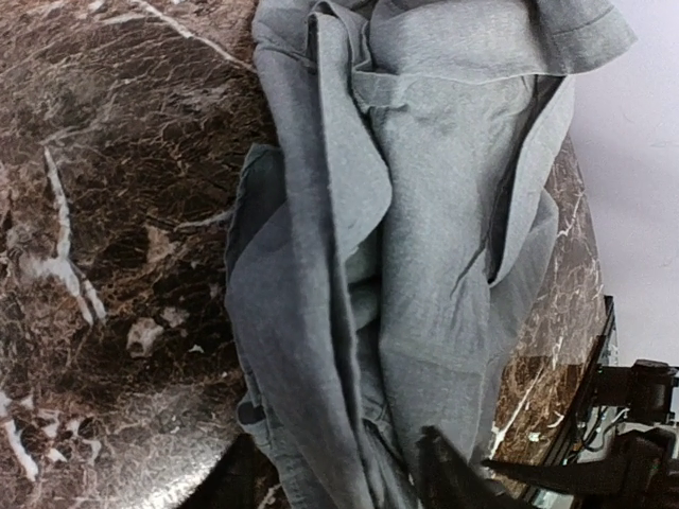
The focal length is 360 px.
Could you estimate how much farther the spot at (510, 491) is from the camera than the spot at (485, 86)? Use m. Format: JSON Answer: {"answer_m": 0.104}
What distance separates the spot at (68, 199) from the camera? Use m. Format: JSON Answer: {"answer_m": 0.112}
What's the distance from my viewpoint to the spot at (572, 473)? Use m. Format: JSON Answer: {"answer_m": 0.132}
